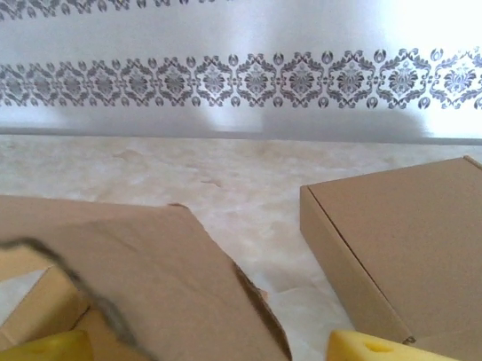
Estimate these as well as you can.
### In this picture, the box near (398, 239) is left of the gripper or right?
Right, I think.

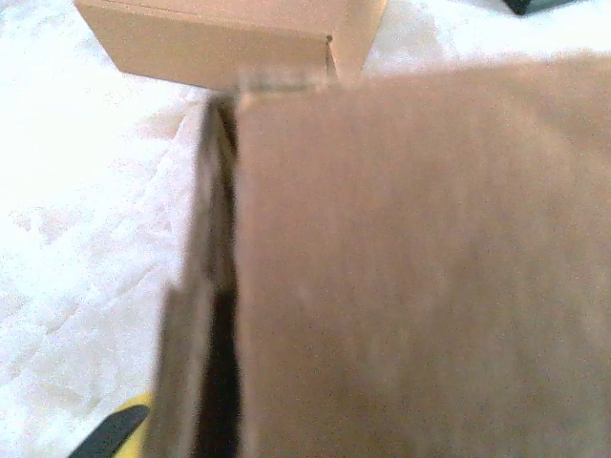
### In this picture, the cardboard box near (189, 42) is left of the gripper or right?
Left, I think.

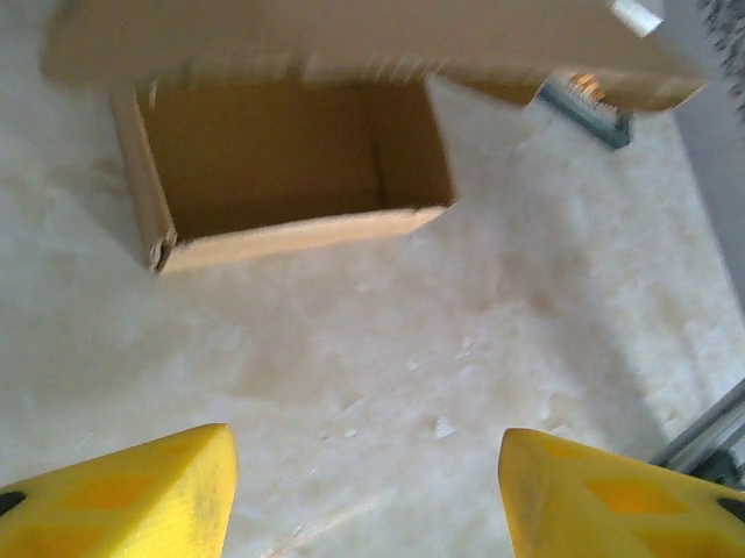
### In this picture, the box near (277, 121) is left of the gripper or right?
Left, I think.

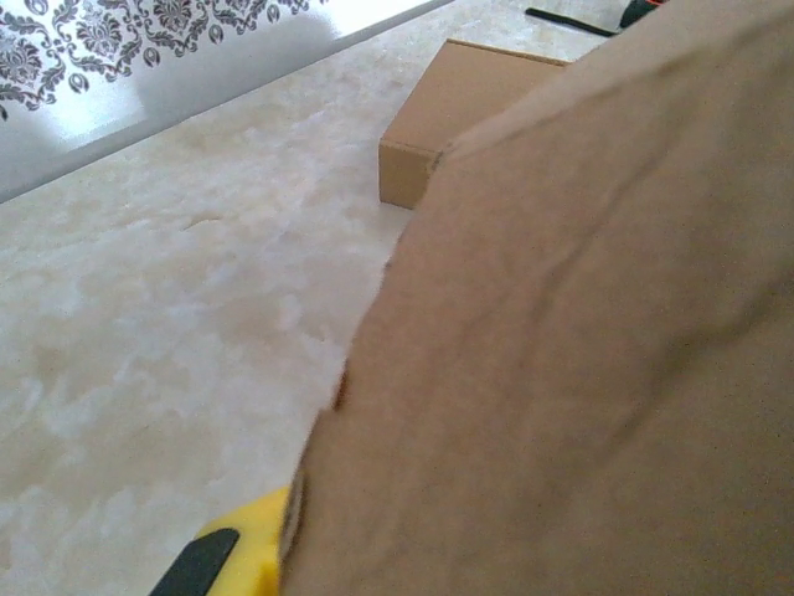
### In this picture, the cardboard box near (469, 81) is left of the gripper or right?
Right, I think.

